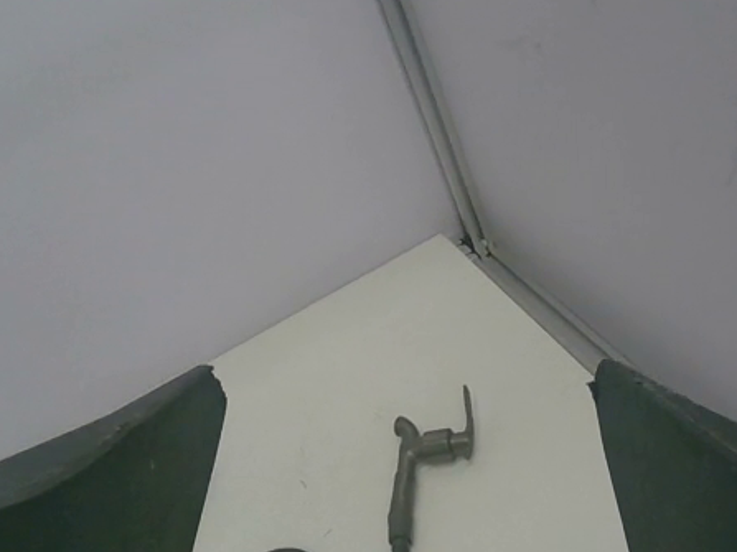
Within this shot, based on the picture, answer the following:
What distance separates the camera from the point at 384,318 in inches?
30.86

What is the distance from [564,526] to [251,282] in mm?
501

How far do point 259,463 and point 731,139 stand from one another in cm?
52.6

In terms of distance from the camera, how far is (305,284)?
86.1cm

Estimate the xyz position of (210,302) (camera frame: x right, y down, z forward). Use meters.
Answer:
(-0.200, 0.034, 0.831)

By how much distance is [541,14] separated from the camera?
470mm

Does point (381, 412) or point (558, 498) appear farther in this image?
point (381, 412)

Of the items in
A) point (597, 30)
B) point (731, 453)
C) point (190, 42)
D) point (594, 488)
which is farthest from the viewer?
point (190, 42)

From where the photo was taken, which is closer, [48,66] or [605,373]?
[605,373]

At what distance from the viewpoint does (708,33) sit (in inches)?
12.86

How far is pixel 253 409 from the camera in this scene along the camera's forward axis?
74.5 centimetres

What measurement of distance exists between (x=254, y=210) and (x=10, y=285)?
283mm

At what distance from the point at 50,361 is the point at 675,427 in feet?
2.711

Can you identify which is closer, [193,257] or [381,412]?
[381,412]

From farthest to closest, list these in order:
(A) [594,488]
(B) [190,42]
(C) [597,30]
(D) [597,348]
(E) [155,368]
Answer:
(E) [155,368]
(B) [190,42]
(D) [597,348]
(A) [594,488]
(C) [597,30]

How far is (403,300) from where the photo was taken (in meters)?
0.797

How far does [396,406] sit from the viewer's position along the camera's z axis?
0.657 meters

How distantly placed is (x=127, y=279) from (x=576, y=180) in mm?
529

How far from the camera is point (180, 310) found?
0.822m

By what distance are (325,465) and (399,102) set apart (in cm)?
43.9

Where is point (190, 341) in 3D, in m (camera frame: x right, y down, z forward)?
(-0.229, 0.086, 0.845)

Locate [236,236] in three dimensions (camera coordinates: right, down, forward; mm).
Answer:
(-161, -48, 805)

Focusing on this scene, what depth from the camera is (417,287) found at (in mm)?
806
